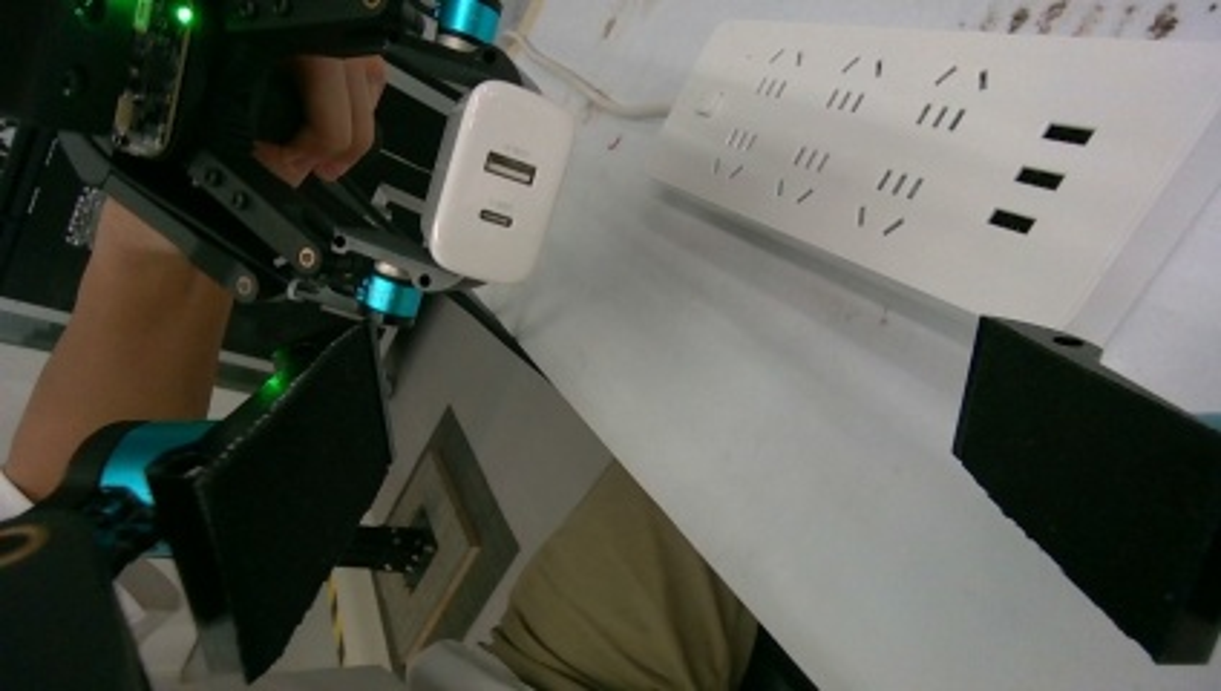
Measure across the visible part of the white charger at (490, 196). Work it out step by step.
Physical span ≈ 4.6 cm
Edges: (467, 273), (522, 91)
Span in the image = √((522 − 467)² + (273 − 91)²) = 190 px
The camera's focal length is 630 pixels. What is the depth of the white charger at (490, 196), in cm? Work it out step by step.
Depth = focal length × physical span / span in the image = 630 × 4.6 / 190 = 15.3 cm
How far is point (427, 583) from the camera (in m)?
1.548
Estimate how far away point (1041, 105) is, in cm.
18.5
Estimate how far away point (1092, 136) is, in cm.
17.2
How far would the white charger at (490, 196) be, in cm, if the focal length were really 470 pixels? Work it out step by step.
Depth = focal length × physical span / span in the image = 470 × 4.6 / 190 = 11.4 cm
